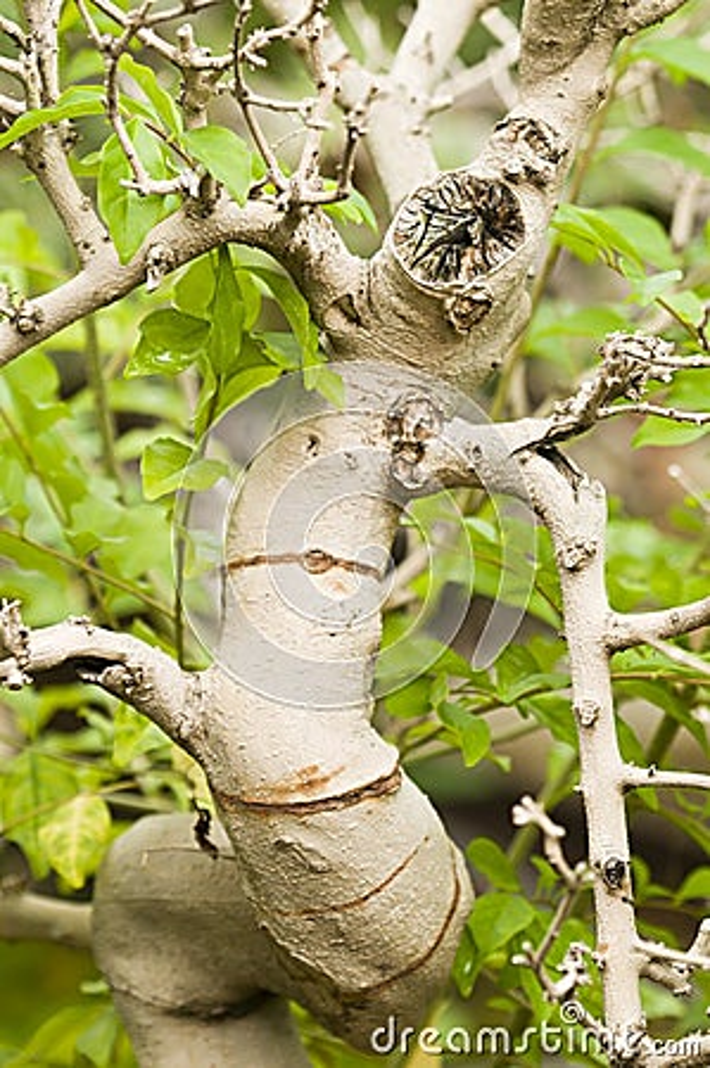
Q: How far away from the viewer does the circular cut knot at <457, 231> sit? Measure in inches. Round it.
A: Somewhere near 29 inches.
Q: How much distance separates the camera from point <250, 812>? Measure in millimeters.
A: 746 millimeters, roughly.
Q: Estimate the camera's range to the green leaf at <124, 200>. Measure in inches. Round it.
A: About 27 inches.
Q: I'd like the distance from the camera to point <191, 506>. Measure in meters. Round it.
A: Estimated at 0.80 meters.
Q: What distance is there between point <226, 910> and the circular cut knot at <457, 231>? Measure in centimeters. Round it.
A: roughly 24 centimeters
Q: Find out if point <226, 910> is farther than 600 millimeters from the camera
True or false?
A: True.
